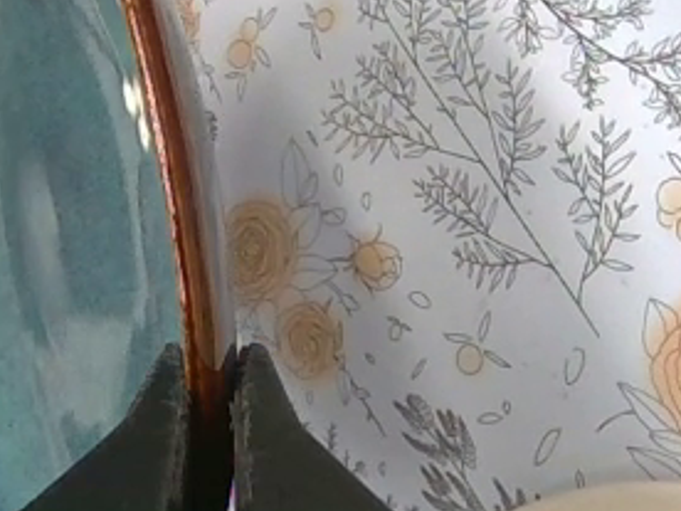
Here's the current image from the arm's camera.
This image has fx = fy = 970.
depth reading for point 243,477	9.3 cm
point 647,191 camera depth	27.5 cm
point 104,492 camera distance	8.7 cm
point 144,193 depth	17.0 cm
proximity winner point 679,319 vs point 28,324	point 28,324
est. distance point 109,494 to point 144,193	9.1 cm
